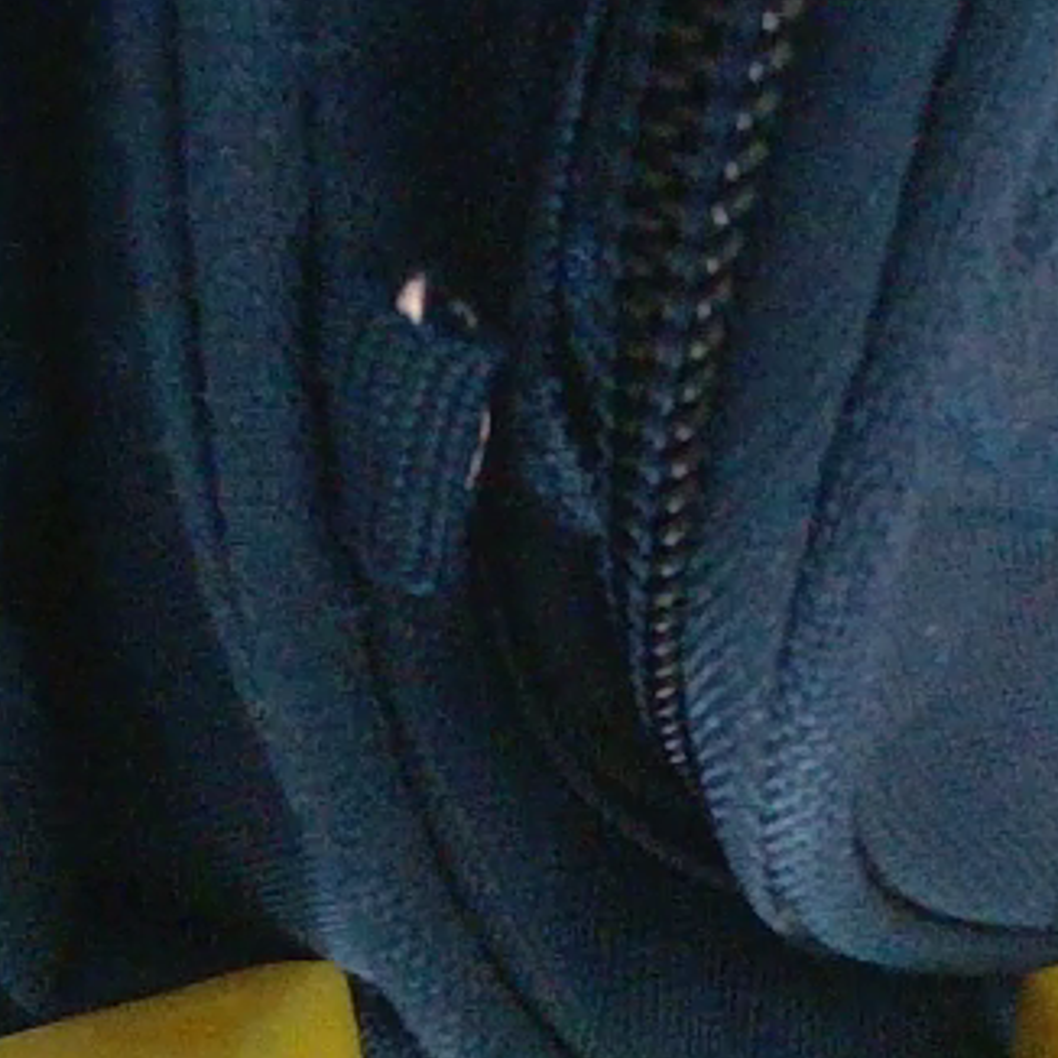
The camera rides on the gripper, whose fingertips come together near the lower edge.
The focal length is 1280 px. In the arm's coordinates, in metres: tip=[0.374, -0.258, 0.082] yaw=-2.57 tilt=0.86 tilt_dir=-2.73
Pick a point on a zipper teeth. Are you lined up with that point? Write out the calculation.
Zipper teeth: pixel (699, 254)
Going straight down, the gripper lands at: (664, 1017)
Error right in the image ≈ 0.009 m
Error up in the image ≈ 0.054 m
Image right, in the arm's axes = (cos(yaw), sin(yaw)) = (cos(-2.57), sin(-2.57)) = (-0.841, -0.541)
Image up, in the arm's axes = (-sin(yaw), cos(yaw)) = (0.541, -0.841)
Move = error right * image right + error up * image up = 0.009 * (-0.841, -0.541) + 0.054 * (0.541, -0.841) = (0.022, -0.050) m
Goal = tip + move = (0.374, -0.258) + (0.022, -0.050) = (0.396, -0.308) m
Distance to move = sqrt(0.022^2 + (-0.050)^2) = 0.055 m
Lined up (within 0.02 m)? 0.055 >= 0.02, so no
